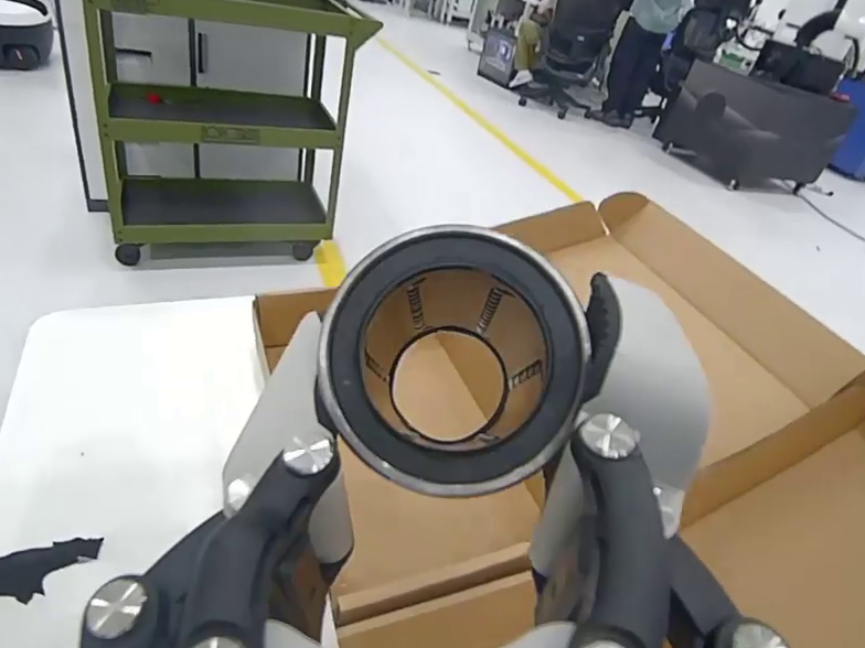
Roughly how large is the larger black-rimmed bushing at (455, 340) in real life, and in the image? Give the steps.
True size ~ 4.9 cm
Opposite edges: (436, 494), (470, 228)
Size in pixels = sqrt((470 - 436)**2 + (494 - 228)**2) = 268 px
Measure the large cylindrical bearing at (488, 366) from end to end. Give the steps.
True size ~ 4.9 cm
Opposite edges: (321, 337), (585, 383)
Size in pixels = sqrt((585 - 321)**2 + (383 - 337)**2) = 268 px
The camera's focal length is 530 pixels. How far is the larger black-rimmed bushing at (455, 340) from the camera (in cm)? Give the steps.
Distance from the camera = focal length * true size / size in pixels = 530 * 4.9 / 268 = 9.7 cm
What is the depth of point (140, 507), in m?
0.404
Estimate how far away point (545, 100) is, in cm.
394.3
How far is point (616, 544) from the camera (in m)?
0.071
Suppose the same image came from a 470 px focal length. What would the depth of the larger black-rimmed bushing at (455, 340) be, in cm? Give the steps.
Distance from the camera = focal length * true size / size in pixels = 470 * 4.9 / 268 = 8.6 cm
